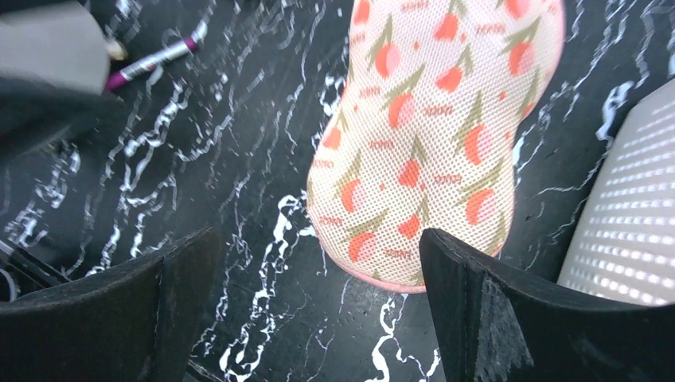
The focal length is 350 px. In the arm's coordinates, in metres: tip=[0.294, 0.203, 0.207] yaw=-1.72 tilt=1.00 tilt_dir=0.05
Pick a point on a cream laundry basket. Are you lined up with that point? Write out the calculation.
Cream laundry basket: pixel (619, 260)
Spot straight below the gripper: (375, 229)
Gap right in the picture ≈ 0.156 m
Gap up in the picture ≈ -0.017 m
Picture right, in the arm's axes = (cos(yaw), sin(yaw)) = (cos(-1.72), sin(-1.72)) = (-0.149, -0.989)
Picture up, in the arm's axes = (-sin(yaw), cos(yaw)) = (0.989, -0.149)
Move = gap right × picture right + gap up × picture up = 0.156 × (-0.149, -0.989) + (-0.017) × (0.989, -0.149) = (-0.040, -0.152) m
New position = tip + move = (0.294, 0.203) + (-0.040, -0.152) = (0.254, 0.051) m
Distance to move = √((-0.040)² + (-0.152)²) = 0.157 m
Lined up (within 0.02 m)? 0.157 ≥ 0.02, so no
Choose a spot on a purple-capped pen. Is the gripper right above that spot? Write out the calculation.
Purple-capped pen: pixel (186, 45)
Spot straight below the gripper: (375, 229)
Gap right in the picture ≈ -0.221 m
Gap up in the picture ≈ 0.211 m
Picture right, in the arm's axes = (cos(yaw), sin(yaw)) = (cos(-1.72), sin(-1.72)) = (-0.149, -0.989)
Picture up, in the arm's axes = (-sin(yaw), cos(yaw)) = (0.989, -0.149)
Move = gap right × picture right + gap up × picture up = -0.221 × (-0.149, -0.989) + 0.211 × (0.989, -0.149) = (0.242, 0.187) m
New position = tip + move = (0.294, 0.203) + (0.242, 0.187) = (0.536, 0.390) m
Distance to move = √(0.242² + 0.187²) = 0.306 m
Lined up (within 0.02 m)? 0.306 ≥ 0.02, so no
